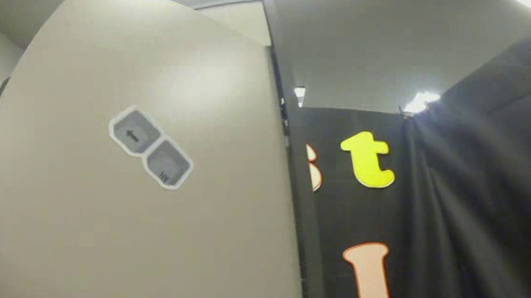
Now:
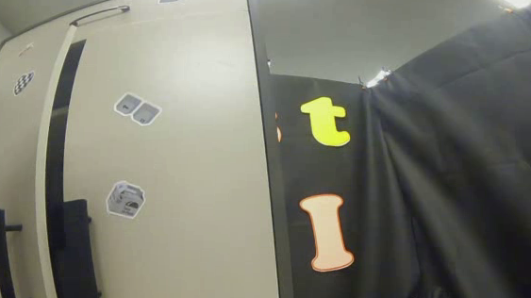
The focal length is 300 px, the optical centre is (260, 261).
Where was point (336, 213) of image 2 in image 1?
[381, 263]
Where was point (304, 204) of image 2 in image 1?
[347, 254]
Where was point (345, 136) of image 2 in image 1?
[389, 175]
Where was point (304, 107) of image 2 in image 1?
[344, 144]
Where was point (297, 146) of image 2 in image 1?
[338, 188]
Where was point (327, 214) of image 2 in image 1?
[372, 265]
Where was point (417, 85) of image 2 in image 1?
[463, 114]
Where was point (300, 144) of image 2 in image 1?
[341, 186]
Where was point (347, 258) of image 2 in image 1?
out of view
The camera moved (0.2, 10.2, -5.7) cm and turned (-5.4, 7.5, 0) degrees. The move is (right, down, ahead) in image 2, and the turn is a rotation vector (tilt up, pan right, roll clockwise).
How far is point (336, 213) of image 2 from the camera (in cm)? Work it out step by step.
In image 1: (381, 263)
Lens distortion: too large to triangulate
Depth by eye ~ 100.3 cm
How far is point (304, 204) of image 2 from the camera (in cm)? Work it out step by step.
In image 1: (347, 254)
Lens distortion: too large to triangulate
Depth by eye ~ 97.5 cm
